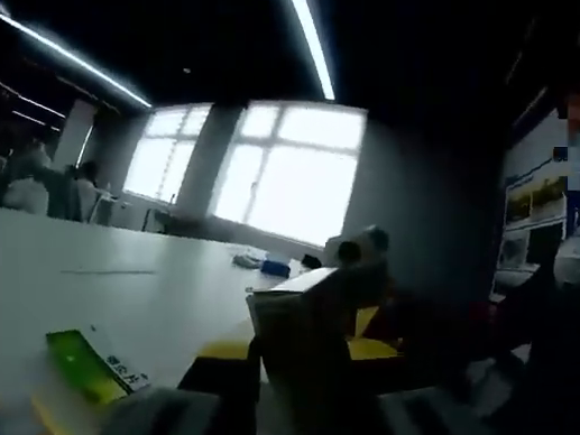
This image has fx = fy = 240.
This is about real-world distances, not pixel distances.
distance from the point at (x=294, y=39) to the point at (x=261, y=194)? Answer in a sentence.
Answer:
That's roughly 1.87 metres.
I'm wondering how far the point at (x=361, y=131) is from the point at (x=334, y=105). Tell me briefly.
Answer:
~0.47 metres
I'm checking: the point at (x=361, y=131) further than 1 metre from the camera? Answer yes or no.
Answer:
Yes.
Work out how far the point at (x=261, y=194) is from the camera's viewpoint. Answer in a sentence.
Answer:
The camera is 2.56 metres from the point at (x=261, y=194).
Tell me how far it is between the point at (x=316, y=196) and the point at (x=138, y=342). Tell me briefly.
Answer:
About 2.25 metres.
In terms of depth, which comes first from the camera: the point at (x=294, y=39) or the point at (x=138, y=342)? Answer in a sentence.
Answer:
I'd say the point at (x=138, y=342).
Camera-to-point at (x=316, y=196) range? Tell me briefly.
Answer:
Roughly 2.40 metres from the viewpoint.
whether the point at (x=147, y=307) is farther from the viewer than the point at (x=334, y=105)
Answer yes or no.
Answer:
No.
